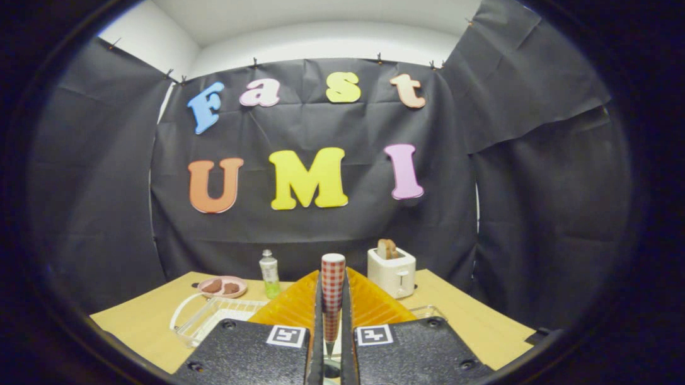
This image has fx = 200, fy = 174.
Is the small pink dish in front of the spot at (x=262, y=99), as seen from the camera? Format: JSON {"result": true}
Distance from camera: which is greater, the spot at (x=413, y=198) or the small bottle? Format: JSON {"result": "spot at (x=413, y=198)"}
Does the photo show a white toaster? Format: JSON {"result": true}
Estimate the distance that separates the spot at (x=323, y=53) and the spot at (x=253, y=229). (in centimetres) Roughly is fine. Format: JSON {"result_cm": 127}
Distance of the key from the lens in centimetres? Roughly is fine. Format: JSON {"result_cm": null}
